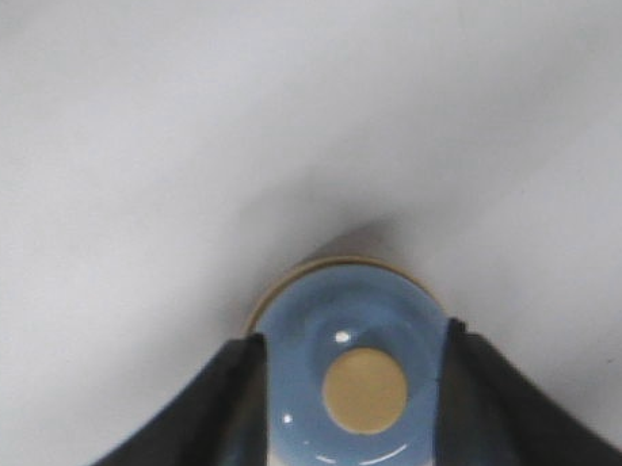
> Give the depth of the spot at pixel <208, 291> relative to the camera. No need to be exact. Use a full sentence.
The distance between the lens and the spot at pixel <208, 291> is 19 cm.
> depth of the spot at pixel <168, 435>
No need to be exact. Use a full sentence.
In camera coordinates, the spot at pixel <168, 435> has a depth of 8 cm.
> Is it the spot at pixel <615, 167> or the spot at pixel <588, 443> that's closer to the camera? Use a full sentence.
Comparing the spot at pixel <615, 167> and the spot at pixel <588, 443>, the smaller distance from the camera belongs to the spot at pixel <588, 443>.
> Is the camera more than 9 cm away from the spot at pixel <52, 411>?
Yes.
> Give the depth of the spot at pixel <598, 243> relative to the camera. No need to be exact. Use a full sentence.
The camera's distance to the spot at pixel <598, 243> comes out to 20 cm.
